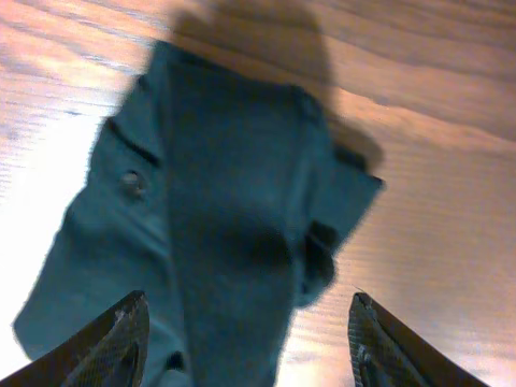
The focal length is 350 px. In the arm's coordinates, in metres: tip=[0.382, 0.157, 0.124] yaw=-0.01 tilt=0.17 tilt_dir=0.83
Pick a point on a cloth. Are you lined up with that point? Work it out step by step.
Cloth: at (220, 204)
Going straight down, the gripper lands at: (233, 223)
Gap right in the picture ≈ -0.005 m
Gap up in the picture ≈ 0.009 m
Picture right, in the arm's axes = (cos(yaw), sin(yaw)) = (cos(-0.01), sin(-0.01)) = (1.000, -0.010)
Picture up, in the arm's axes = (-sin(yaw), cos(yaw)) = (0.010, 1.000)
Move = gap right × picture right + gap up × picture up = -0.005 × (1.000, -0.010) + 0.009 × (0.010, 1.000) = (-0.005, 0.009) m
Goal = tip + move = (0.382, 0.157) + (-0.005, 0.009) = (0.377, 0.166) m
Length of the move = √((-0.005)² + 0.009²) = 0.010 m
Lined up (within 0.02 m)? 0.010 < 0.02, so yes
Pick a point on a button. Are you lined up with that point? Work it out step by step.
Button: at (134, 183)
Going straight down, the gripper lands at: (233, 223)
Gap right in the picture ≈ -0.046 m
Gap up in the picture ≈ 0.016 m
Picture right, in the arm's axes = (cos(yaw), sin(yaw)) = (cos(-0.01), sin(-0.01)) = (1.000, -0.010)
Picture up, in the arm's axes = (-sin(yaw), cos(yaw)) = (0.010, 1.000)
Move = gap right × picture right + gap up × picture up = -0.046 × (1.000, -0.010) + 0.016 × (0.010, 1.000) = (-0.046, 0.016) m
Goal = tip + move = (0.382, 0.157) + (-0.046, 0.016) = (0.336, 0.173) m
Length of the move = √((-0.046)² + 0.016²) = 0.049 m
Lined up (within 0.02 m)? 0.049 ≥ 0.02, so no
